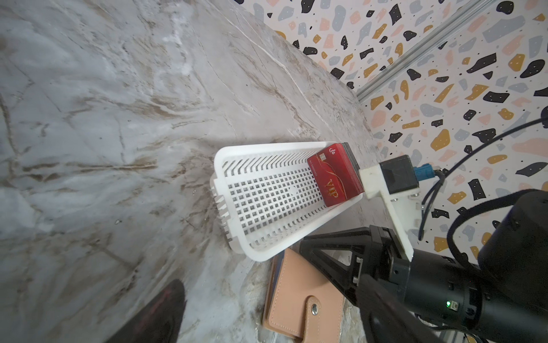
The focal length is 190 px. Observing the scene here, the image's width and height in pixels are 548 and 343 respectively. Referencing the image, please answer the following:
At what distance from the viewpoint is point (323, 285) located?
0.237m

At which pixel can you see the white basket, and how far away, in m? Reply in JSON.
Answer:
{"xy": [219, 166], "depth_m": 0.169}

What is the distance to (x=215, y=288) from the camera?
0.170 metres

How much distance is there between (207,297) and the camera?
0.164 m

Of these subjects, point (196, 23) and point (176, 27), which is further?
point (196, 23)

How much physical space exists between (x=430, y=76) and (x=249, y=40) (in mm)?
597

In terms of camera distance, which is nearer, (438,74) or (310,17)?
(310,17)

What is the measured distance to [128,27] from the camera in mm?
209

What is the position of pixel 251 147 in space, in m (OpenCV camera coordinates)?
(-0.021, -0.030, 0.204)

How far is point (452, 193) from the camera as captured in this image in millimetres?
551

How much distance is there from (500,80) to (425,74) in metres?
0.169

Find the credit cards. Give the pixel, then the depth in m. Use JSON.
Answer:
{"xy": [333, 175], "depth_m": 0.310}

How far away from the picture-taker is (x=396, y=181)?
18.0 cm

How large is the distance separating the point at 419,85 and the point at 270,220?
2.299 feet

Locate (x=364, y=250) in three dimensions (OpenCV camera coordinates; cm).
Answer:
(9.0, 6.5, 18.5)

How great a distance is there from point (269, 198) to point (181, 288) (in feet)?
0.527

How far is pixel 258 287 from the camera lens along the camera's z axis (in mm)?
197

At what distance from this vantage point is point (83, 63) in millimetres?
169

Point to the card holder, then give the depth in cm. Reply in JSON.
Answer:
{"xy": [299, 299], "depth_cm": 20.7}

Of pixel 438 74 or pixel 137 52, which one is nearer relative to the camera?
pixel 137 52
